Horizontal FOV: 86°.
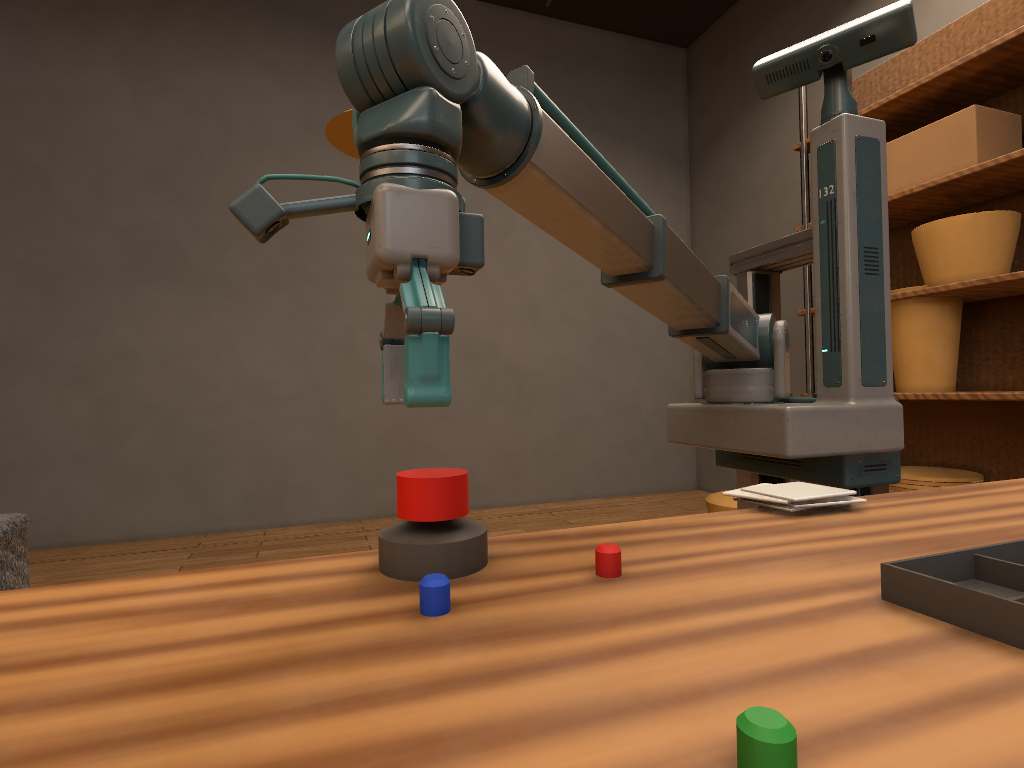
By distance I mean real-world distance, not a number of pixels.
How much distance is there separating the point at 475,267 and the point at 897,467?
1.072m

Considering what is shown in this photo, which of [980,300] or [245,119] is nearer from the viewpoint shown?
[980,300]

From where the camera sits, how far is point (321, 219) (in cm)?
403.4

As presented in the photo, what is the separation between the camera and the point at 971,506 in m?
0.642

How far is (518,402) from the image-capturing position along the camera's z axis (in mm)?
4522

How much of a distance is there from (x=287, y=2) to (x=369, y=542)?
151.51 inches

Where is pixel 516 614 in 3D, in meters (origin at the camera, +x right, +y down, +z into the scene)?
(0.003, 0.147, 0.353)

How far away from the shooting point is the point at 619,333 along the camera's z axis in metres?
4.855

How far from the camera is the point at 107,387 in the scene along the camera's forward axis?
3.569 metres

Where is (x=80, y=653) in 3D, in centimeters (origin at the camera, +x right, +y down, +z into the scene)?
(-24.2, 15.1, 31.0)

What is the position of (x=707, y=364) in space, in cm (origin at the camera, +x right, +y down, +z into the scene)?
(41.8, -4.2, 118.2)

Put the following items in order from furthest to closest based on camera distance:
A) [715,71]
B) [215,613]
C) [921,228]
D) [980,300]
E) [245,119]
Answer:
[715,71] > [245,119] > [980,300] > [921,228] > [215,613]

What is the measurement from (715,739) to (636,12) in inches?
220.00

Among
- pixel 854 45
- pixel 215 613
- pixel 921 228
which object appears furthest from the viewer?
pixel 921 228

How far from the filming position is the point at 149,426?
3.643 meters

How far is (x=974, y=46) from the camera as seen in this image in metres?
2.838

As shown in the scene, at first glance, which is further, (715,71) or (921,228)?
(715,71)

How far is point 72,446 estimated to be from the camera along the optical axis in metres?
3.499

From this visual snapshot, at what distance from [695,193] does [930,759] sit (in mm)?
5425

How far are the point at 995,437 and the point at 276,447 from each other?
13.913ft

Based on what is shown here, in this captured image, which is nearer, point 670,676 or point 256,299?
point 670,676

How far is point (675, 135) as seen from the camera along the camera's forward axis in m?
5.099

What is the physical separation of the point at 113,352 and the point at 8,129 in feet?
4.856
